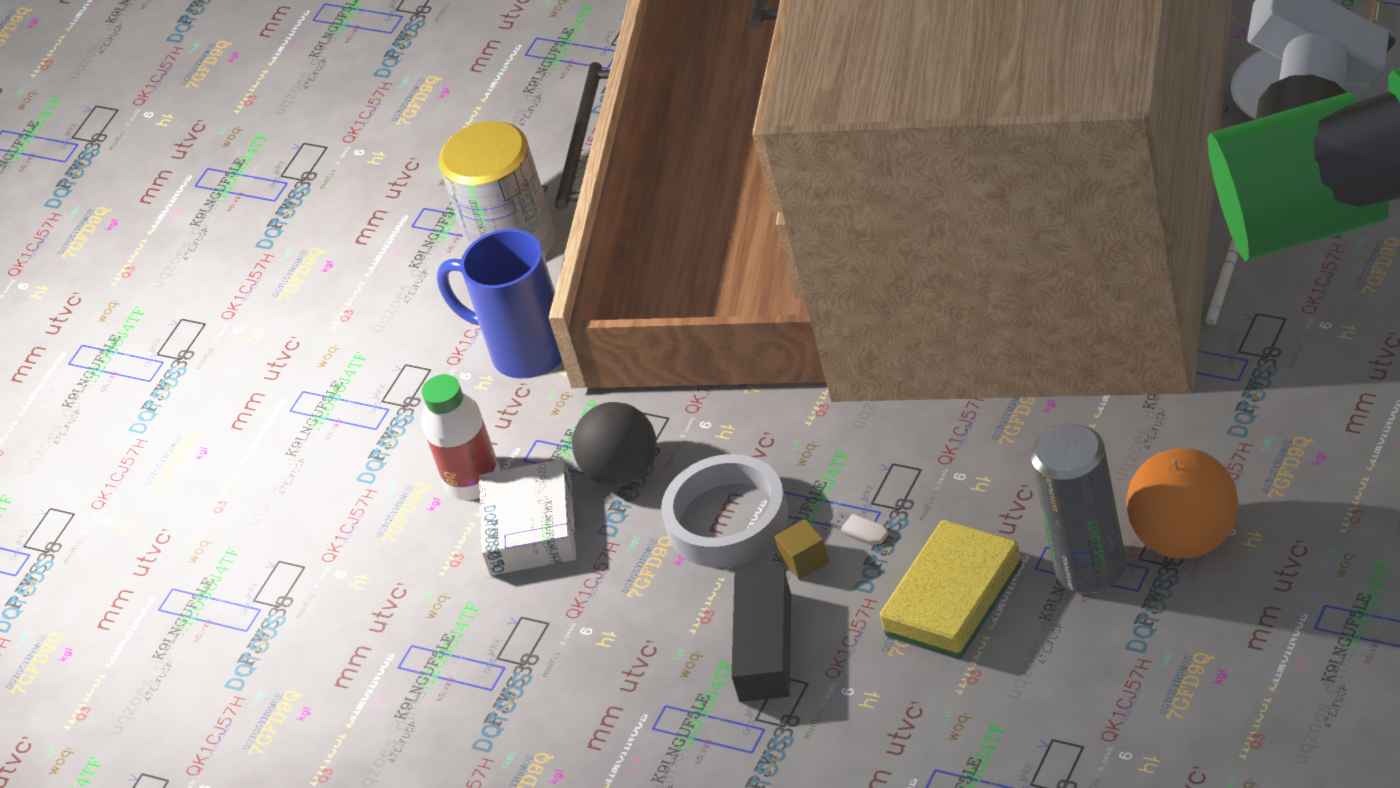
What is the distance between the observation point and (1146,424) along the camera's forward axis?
10.120 feet

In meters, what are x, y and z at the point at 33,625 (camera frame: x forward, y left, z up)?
(3.173, 0.520, -0.181)

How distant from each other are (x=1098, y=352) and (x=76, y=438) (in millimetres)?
844

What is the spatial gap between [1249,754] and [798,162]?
0.542 meters

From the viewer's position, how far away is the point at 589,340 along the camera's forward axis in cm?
317.9

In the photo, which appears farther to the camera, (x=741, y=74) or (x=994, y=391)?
(x=741, y=74)

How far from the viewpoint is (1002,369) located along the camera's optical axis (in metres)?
3.110

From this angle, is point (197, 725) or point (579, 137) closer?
point (197, 725)

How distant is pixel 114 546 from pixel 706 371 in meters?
0.489

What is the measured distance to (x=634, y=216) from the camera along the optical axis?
3.340 meters

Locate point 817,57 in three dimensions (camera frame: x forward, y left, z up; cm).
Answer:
(301.2, -8.7, 24.9)

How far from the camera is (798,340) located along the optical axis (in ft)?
10.308

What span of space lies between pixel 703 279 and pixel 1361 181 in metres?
0.700

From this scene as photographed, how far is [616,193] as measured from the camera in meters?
3.288

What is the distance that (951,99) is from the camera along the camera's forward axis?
2.951 meters

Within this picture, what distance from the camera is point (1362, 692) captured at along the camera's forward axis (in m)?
2.867

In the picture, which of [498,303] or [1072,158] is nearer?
[1072,158]
